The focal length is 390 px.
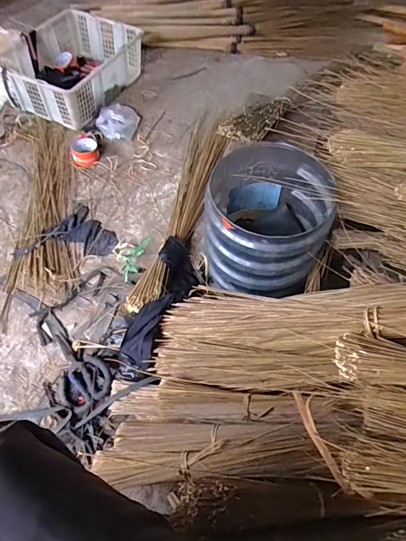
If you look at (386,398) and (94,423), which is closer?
(386,398)

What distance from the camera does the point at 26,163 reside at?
1.213 meters

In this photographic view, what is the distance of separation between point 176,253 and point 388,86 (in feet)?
1.853

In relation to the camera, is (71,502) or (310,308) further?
(310,308)

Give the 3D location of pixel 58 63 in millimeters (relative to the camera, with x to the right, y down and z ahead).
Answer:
(-524, -749, 1416)

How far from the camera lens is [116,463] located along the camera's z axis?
0.658 m

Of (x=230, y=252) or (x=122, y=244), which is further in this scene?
(x=122, y=244)

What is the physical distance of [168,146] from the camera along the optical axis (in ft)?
4.080

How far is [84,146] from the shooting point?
1224 millimetres

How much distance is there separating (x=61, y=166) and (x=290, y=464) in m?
1.031

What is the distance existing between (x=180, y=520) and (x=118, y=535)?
0.284 meters

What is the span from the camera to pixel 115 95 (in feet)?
4.633

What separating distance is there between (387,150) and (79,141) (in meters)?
0.914

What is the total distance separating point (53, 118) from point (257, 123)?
2.414 ft

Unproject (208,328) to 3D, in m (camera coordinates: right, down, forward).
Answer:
(0.012, 0.120, 0.810)

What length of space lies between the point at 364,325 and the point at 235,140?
55.2cm

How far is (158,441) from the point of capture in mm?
669

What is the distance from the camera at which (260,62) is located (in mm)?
1560

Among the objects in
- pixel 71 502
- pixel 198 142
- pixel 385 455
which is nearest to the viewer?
pixel 71 502

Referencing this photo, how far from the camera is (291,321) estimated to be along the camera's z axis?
0.740 meters

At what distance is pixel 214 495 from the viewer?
58.7 cm

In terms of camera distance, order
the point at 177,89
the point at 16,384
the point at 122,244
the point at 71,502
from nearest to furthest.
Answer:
the point at 71,502, the point at 16,384, the point at 122,244, the point at 177,89

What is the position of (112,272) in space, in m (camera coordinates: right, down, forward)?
(-0.230, 0.004, 0.988)
